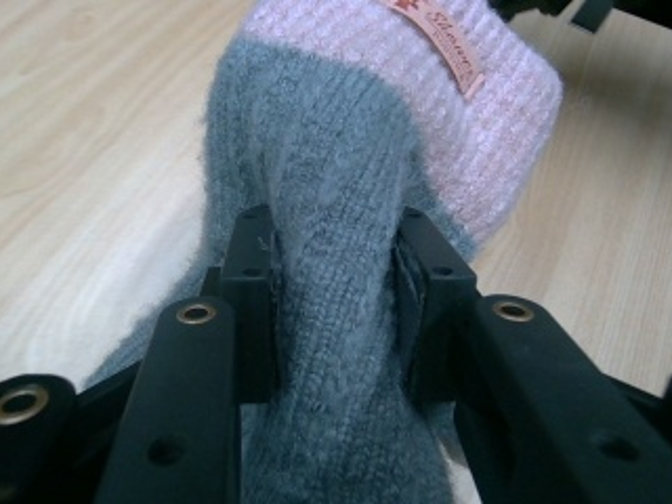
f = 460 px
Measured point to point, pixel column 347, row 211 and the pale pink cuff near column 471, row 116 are 5.5 cm apart.
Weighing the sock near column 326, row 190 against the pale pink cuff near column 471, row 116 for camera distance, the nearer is the sock.
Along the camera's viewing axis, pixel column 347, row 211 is 9.4 cm out.
